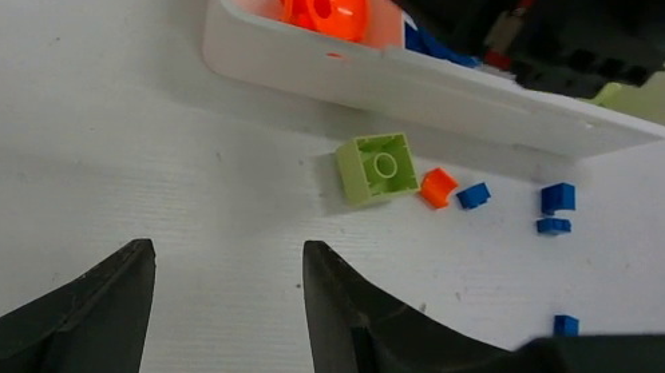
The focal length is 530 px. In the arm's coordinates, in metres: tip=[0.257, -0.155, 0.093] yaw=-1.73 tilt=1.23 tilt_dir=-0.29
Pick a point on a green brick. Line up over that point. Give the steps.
Green brick: pixel (376, 163)
Spot straight below the gripper: (177, 292)
Error right in the picture ~ 0.097 m
Error up in the picture ~ 0.066 m
Picture right, in the arm's axes = (cos(yaw), sin(yaw)) = (cos(-1.73), sin(-1.73)) = (-0.159, -0.987)
Picture up, in the arm's axes = (-sin(yaw), cos(yaw)) = (0.987, -0.159)
Move = error right * picture right + error up * picture up = 0.097 * (-0.159, -0.987) + 0.066 * (0.987, -0.159) = (0.050, -0.106) m
Target = tip + move = (0.257, -0.155) + (0.050, -0.106) = (0.307, -0.261) m
Distance to move = sqrt(0.050**2 + (-0.106)**2) = 0.117 m
Lined up to begin with (within 0.02 m)? 0.117 >= 0.02, so no
